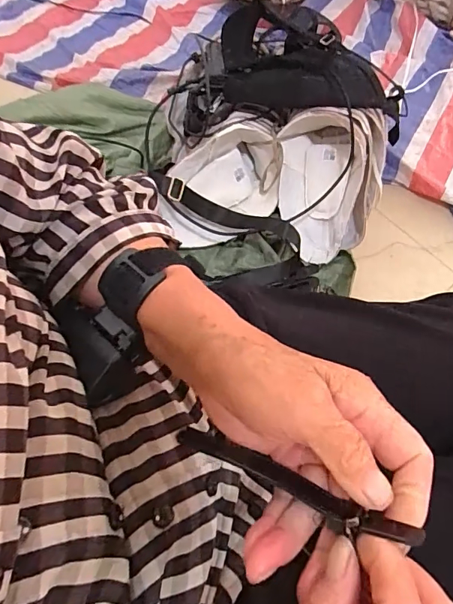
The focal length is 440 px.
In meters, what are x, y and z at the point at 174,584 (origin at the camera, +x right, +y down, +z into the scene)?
(-0.024, 0.144, 0.257)

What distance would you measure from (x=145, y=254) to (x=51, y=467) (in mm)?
120

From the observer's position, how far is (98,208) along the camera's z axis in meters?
0.296

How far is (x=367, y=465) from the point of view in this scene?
0.200 meters

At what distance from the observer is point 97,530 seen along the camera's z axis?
0.728 ft

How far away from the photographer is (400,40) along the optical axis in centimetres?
109.2

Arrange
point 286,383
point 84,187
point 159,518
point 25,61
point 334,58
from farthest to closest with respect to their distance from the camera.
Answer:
1. point 25,61
2. point 334,58
3. point 84,187
4. point 159,518
5. point 286,383

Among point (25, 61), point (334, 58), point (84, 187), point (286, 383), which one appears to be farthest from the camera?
point (25, 61)

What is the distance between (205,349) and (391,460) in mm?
104

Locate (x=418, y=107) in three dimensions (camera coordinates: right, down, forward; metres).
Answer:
(0.470, -0.478, 0.977)

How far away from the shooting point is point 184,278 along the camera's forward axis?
0.268 meters

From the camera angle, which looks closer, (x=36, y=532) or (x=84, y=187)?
(x=36, y=532)

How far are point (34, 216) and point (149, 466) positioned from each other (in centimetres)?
16.2

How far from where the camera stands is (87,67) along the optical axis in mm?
1085

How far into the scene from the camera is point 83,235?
0.293 meters

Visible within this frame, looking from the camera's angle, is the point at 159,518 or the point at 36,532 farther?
the point at 159,518

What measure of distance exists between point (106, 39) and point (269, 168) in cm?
69.8

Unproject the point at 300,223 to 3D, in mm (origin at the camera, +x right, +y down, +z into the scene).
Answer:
(140, -148, 798)

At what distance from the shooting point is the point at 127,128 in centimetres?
97.6

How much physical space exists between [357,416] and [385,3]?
132.5cm

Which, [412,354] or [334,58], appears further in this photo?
[334,58]

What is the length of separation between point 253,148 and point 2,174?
624 millimetres

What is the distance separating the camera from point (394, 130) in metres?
0.877
